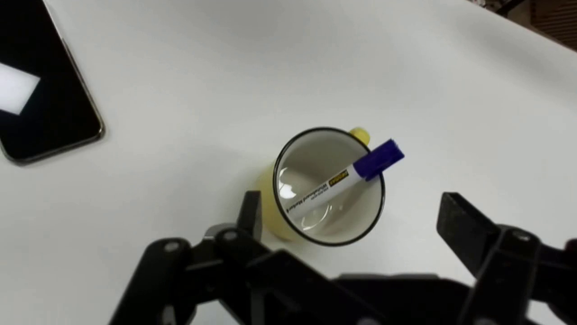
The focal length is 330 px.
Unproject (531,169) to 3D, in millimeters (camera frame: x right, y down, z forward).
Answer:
(337, 8, 462)

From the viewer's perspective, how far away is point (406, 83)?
1.380ft

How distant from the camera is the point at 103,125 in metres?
0.286

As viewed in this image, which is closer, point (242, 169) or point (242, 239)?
point (242, 239)

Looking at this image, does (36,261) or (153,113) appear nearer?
(36,261)

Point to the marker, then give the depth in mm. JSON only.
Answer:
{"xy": [322, 193], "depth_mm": 282}

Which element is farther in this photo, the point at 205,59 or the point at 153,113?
the point at 205,59

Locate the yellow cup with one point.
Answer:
(272, 212)

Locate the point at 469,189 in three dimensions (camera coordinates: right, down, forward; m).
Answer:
(0.226, 0.032, 0.416)

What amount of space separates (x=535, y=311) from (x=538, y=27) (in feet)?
6.646

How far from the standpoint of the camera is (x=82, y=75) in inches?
11.57

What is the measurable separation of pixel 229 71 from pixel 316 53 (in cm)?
10.8

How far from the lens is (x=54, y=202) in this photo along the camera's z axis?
0.266 meters

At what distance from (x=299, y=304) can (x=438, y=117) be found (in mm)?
406

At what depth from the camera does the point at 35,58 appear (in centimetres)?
27.8

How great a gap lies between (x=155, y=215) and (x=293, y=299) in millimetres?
240

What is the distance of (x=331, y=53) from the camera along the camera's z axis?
392mm

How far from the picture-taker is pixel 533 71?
51.6 centimetres

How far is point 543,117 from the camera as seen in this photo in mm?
499
